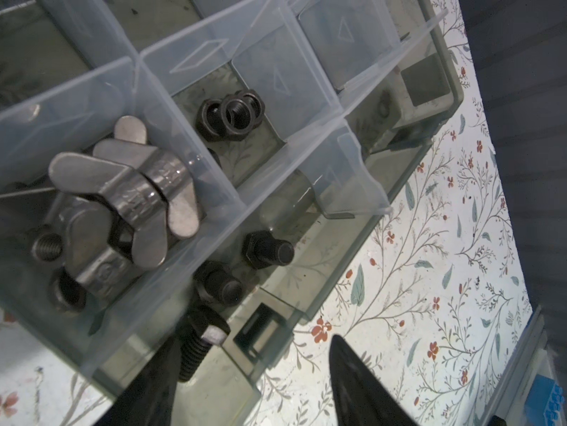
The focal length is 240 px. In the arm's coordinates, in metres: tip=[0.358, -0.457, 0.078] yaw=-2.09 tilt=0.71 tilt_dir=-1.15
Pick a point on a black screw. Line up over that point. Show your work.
Black screw: pixel (209, 332)
Where the gripper would land: (220, 322)
Gap right in the image ≈ -0.007 m
Gap up in the image ≈ -0.003 m
Image right, in the arm's axes = (cos(yaw), sin(yaw)) = (cos(-2.09), sin(-2.09)) = (-0.496, -0.868)
Image up, in the arm's axes = (-sin(yaw), cos(yaw)) = (0.868, -0.496)
Move = gap right × image right + gap up × image up = -0.007 × (-0.496, -0.868) + (-0.003) × (0.868, -0.496) = (0.001, 0.008) m
Target = tip + move = (0.358, -0.457) + (0.001, 0.008) = (0.359, -0.449) m
Distance to move = √(0.001² + 0.008²) = 0.008 m
Lined up before moving (within 0.02 m)? 0.008 < 0.02, so yes
